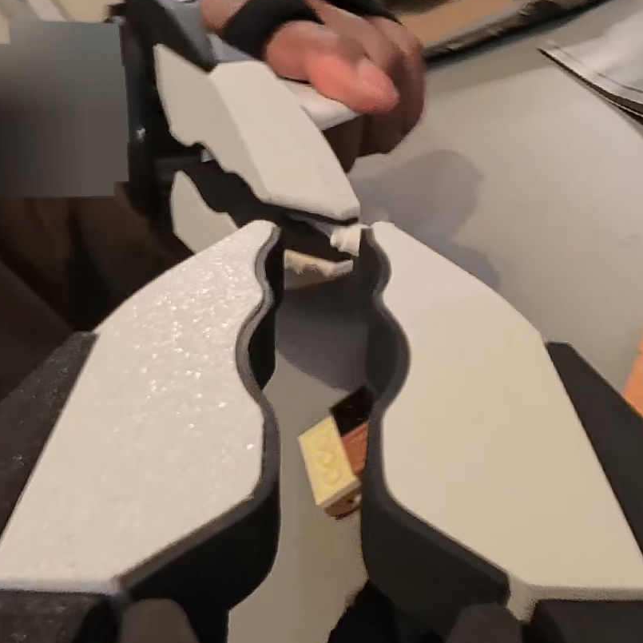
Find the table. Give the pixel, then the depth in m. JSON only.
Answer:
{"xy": [512, 168], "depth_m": 0.293}

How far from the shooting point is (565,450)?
80 millimetres

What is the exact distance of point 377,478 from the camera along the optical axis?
0.249ft

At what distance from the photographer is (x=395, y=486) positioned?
75mm

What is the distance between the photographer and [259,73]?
0.162 m

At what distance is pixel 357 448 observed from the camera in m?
0.219
